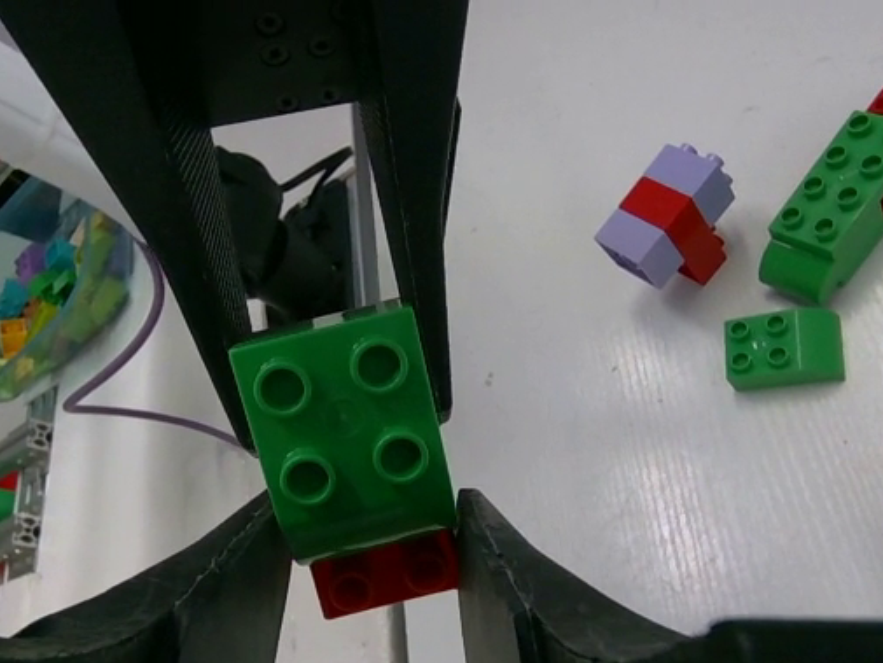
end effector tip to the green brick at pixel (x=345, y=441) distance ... 1.2 inches
